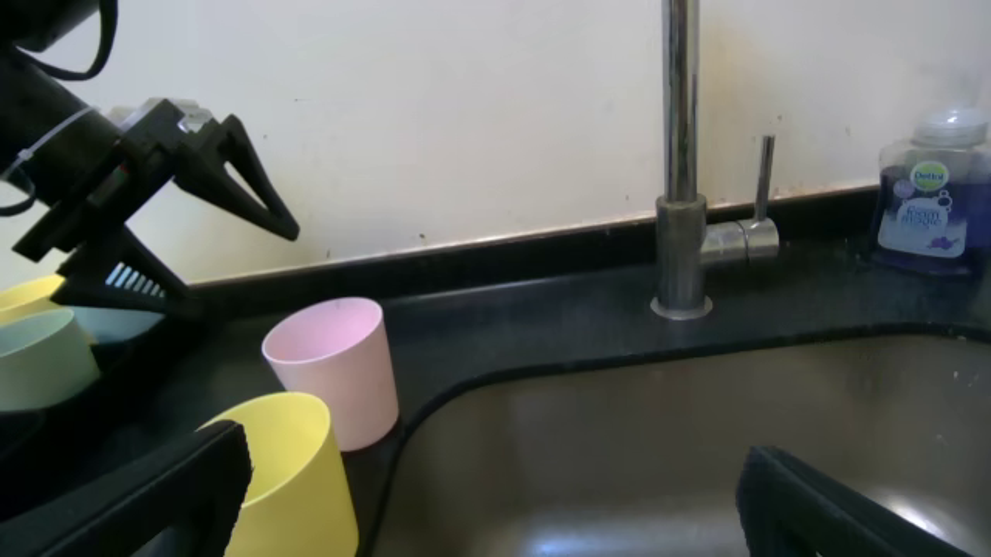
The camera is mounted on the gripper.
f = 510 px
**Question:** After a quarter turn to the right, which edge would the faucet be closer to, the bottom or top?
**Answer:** bottom

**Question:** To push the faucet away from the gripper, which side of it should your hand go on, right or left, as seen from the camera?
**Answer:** left

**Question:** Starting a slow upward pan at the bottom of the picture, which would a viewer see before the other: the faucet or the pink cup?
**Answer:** the pink cup

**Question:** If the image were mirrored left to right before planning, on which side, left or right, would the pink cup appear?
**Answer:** right

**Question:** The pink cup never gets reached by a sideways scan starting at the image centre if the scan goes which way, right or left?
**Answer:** right

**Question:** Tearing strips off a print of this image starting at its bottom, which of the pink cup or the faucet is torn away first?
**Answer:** the pink cup

